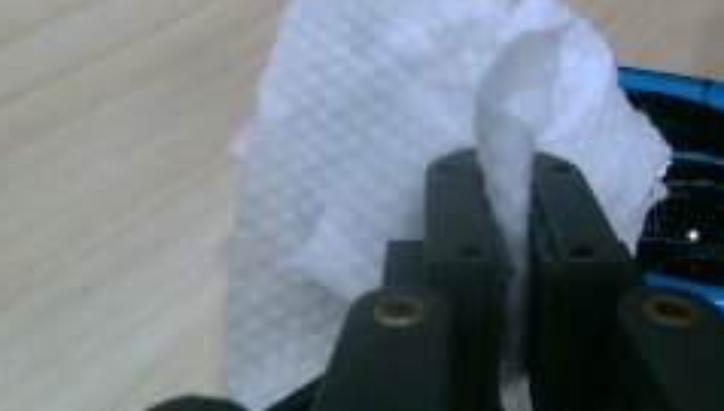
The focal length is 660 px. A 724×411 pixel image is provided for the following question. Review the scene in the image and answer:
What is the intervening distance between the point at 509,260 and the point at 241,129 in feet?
0.29

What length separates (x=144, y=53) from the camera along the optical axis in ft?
0.53

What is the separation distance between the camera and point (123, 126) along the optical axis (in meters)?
0.15

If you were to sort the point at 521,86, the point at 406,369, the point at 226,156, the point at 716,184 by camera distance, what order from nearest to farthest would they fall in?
the point at 406,369
the point at 521,86
the point at 716,184
the point at 226,156

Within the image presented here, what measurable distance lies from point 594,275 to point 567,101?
0.05m

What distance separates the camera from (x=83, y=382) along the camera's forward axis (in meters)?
0.13

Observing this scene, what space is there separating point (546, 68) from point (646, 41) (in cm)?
11.0

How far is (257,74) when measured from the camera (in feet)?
0.54

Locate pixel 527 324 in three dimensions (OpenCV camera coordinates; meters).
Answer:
(0.022, 0.016, 0.087)

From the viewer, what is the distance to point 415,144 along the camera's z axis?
115 mm

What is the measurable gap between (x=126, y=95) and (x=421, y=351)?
116mm

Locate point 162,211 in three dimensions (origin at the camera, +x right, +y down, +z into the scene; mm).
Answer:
(-42, 1, 148)

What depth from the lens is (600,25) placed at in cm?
19.3

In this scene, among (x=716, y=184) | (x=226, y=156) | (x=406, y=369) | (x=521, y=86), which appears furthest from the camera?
(x=226, y=156)

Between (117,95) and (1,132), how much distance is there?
2.4cm

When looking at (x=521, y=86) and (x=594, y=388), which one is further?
(x=521, y=86)

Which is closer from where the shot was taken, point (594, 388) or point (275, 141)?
point (594, 388)

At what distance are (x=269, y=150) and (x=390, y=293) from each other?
0.231 feet

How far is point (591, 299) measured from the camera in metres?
0.07

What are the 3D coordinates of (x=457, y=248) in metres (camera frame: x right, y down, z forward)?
(0.012, 0.005, 0.079)

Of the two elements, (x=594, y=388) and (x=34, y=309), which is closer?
(x=594, y=388)

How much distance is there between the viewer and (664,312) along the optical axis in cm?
6.7

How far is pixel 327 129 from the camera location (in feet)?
0.43
